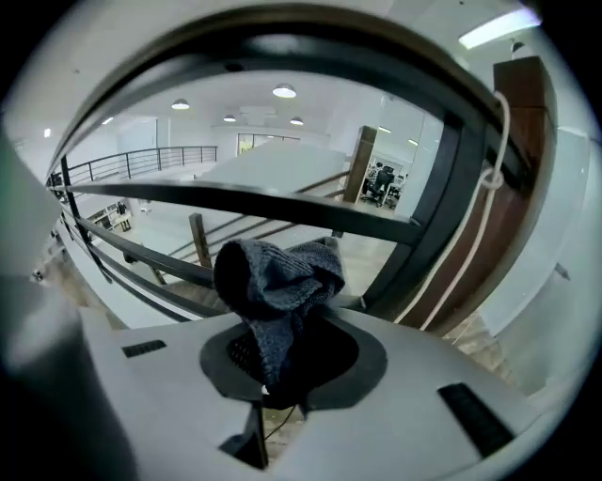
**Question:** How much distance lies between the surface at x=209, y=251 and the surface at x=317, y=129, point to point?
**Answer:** approx 627 cm

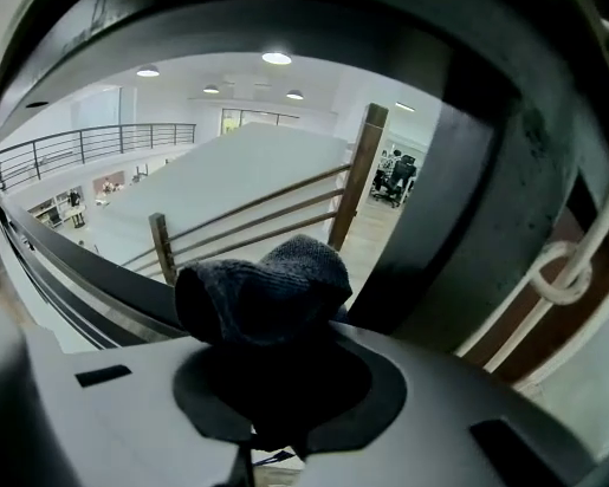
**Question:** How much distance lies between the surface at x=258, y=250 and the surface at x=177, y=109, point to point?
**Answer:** approx 737 cm

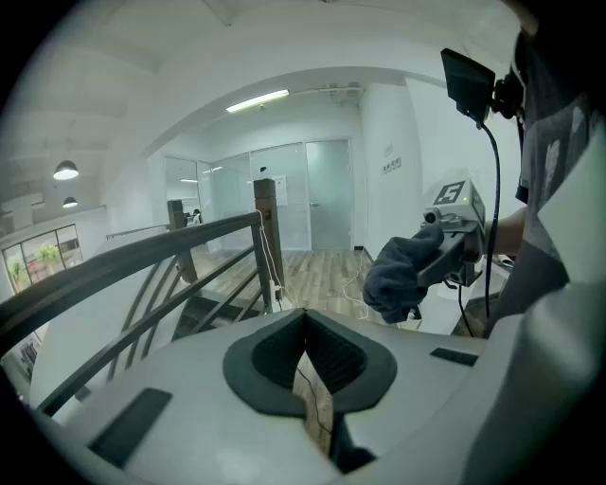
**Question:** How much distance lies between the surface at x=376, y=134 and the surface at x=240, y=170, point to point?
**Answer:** approx 292 cm

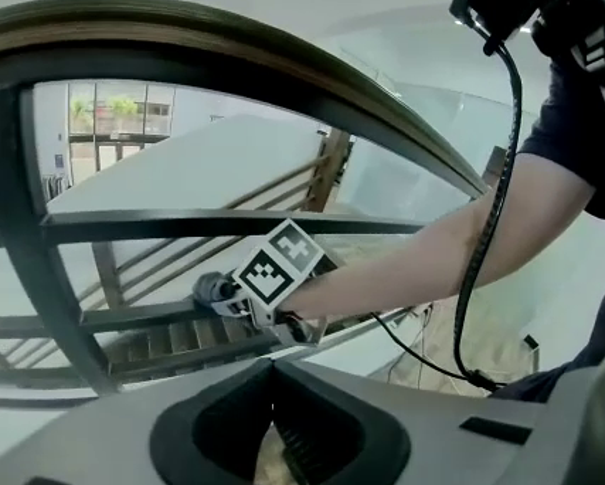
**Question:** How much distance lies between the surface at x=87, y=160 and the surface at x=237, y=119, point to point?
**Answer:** approx 699 cm

